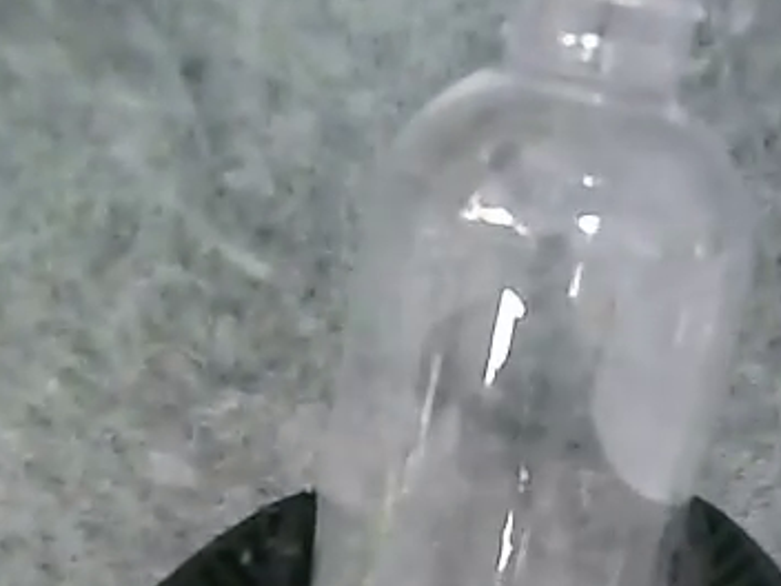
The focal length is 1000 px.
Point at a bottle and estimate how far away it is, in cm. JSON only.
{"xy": [558, 245], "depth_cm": 12.2}
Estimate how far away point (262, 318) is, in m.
0.13
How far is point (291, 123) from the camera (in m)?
0.12
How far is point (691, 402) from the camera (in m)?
0.13
